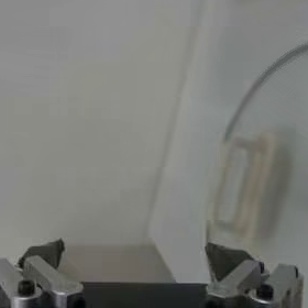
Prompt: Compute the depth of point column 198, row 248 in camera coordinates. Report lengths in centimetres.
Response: 52.4 centimetres.

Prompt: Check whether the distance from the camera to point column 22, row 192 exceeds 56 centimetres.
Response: Yes.

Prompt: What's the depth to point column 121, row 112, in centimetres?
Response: 71.9 centimetres.

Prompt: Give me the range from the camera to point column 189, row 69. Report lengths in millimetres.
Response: 696 millimetres.

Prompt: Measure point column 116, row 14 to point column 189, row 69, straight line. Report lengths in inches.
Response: 6.9 inches.

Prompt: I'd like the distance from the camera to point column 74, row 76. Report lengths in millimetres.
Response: 690 millimetres.

